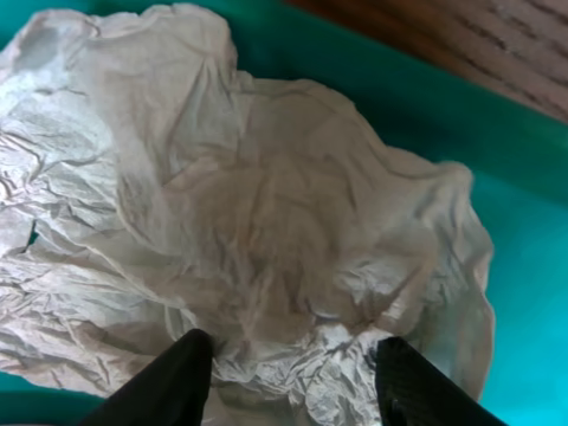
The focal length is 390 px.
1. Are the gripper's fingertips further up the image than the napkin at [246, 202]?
no
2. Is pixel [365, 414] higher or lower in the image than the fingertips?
lower
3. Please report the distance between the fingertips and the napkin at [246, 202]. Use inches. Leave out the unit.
1.6
